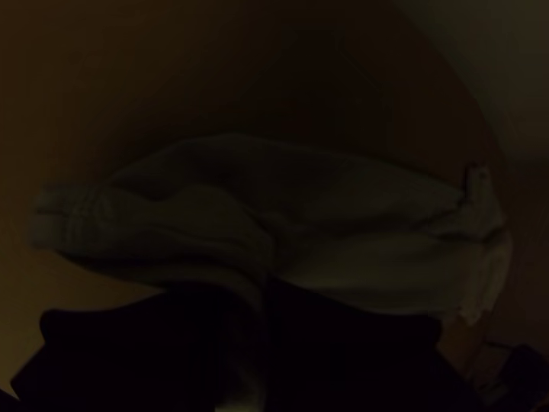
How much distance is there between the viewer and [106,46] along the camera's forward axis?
9.4cm

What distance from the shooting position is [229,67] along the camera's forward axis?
0.129 m

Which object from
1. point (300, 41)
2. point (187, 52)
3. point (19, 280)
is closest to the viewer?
point (19, 280)

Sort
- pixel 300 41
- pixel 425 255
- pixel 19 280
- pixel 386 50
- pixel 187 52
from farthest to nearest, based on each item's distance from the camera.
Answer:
1. pixel 386 50
2. pixel 425 255
3. pixel 300 41
4. pixel 187 52
5. pixel 19 280

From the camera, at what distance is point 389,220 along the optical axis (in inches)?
6.51

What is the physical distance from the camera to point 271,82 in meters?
0.142

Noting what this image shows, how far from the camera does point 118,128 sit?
0.331 feet

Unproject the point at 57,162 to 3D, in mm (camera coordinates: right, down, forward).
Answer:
(-94, -20, 86)

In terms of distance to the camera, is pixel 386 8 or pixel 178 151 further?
pixel 386 8

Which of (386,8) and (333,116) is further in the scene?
(386,8)

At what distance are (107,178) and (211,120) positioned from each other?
0.189 feet

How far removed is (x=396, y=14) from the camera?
9.75 inches

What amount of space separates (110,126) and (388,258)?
0.178m

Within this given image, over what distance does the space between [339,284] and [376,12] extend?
27.9cm

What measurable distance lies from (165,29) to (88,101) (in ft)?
0.190

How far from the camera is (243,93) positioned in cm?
13.4

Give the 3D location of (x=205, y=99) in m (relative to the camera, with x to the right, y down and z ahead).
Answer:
(-0.034, -0.054, 0.123)

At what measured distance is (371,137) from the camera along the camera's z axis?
0.610 feet

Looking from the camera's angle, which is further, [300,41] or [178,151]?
[300,41]

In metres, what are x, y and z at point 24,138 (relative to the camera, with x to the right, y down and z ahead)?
(-0.112, -0.032, 0.076)

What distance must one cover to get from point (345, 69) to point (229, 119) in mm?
110

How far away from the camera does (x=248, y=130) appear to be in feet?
0.433

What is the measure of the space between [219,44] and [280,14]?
0.060 metres
